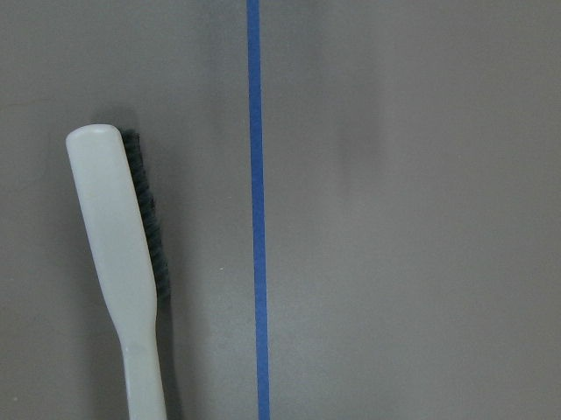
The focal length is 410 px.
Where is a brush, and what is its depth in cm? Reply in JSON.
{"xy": [116, 199], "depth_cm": 28.9}
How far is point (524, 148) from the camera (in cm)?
34.6
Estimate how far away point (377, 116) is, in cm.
33.9
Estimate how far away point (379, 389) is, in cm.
35.5
